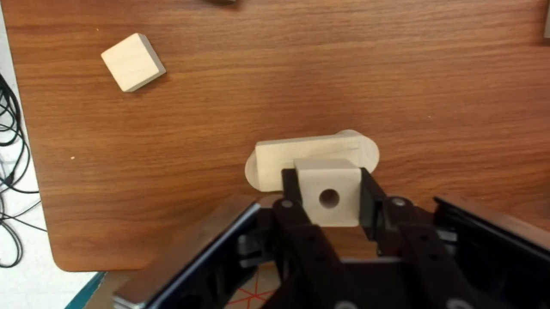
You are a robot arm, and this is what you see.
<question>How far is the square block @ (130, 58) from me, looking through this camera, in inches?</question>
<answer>8.5</answer>
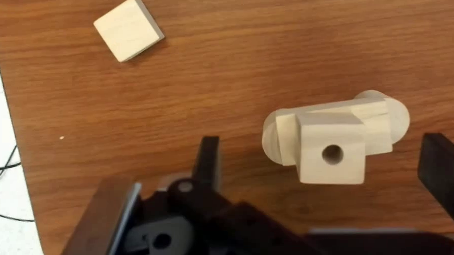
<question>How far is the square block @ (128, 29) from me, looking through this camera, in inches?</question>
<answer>9.0</answer>
